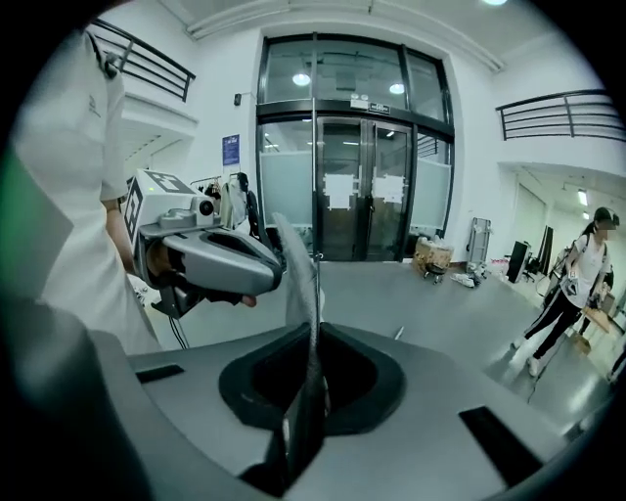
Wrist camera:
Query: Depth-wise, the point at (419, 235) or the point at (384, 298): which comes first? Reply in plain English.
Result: Closer: the point at (384, 298)
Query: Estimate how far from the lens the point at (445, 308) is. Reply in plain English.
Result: Estimated at 1.47 metres.
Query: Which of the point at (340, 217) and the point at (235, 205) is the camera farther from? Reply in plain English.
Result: The point at (340, 217) is further away.
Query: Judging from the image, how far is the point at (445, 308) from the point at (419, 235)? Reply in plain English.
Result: approx 1.55 metres
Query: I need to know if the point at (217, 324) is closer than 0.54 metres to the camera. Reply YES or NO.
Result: NO
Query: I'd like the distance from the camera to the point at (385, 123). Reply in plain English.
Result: Its depth is about 1.84 metres.
